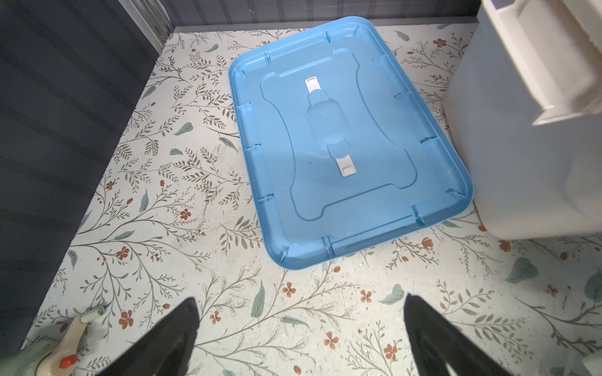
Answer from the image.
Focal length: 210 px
### If the white bin at pixel (534,157) were knocked straight sideways toward the farther of the photo's left and right edges, which edge would it head for, right or left?
(a) right
(b) left
(b) left

### If a pan meant to centre the white bin at pixel (534,157) went the wrong way, which edge of the view would the white bin at pixel (534,157) drift toward, right or left?
(a) left
(b) right
(b) right

